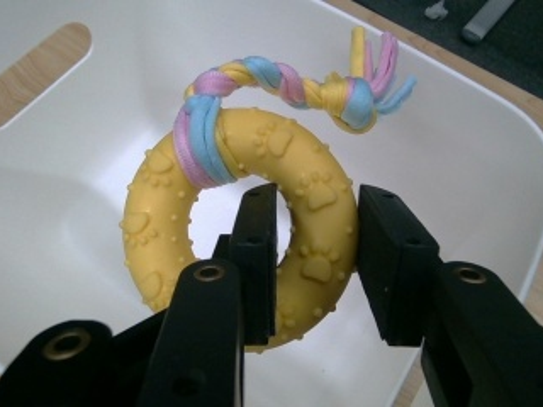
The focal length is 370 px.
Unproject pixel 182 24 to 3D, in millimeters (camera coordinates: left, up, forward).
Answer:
(59, 120, 249)

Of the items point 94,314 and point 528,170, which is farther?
point 94,314

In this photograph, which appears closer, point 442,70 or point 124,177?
point 442,70

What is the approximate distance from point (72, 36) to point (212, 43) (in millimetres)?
192

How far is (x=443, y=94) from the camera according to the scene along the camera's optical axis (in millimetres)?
168

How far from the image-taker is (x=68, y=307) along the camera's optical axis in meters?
0.26

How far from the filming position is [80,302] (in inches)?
10.33

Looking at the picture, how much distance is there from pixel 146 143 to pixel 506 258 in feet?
0.88

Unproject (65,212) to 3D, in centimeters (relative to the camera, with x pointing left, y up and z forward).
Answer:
(15.4, -0.7, 28.3)

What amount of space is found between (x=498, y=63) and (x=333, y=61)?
4.033 ft

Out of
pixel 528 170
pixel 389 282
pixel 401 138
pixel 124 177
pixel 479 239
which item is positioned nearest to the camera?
pixel 389 282

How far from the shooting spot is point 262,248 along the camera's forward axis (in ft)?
0.24

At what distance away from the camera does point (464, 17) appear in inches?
47.48

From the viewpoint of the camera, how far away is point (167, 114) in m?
0.31

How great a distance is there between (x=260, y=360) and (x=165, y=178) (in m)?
0.19

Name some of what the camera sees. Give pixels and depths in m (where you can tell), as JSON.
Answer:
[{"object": "yellow rubber ring toy", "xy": [185, 229]}, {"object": "bin", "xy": [474, 111], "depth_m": 0.161}]

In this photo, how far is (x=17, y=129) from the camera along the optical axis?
23.1cm

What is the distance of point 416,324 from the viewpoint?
7.7cm
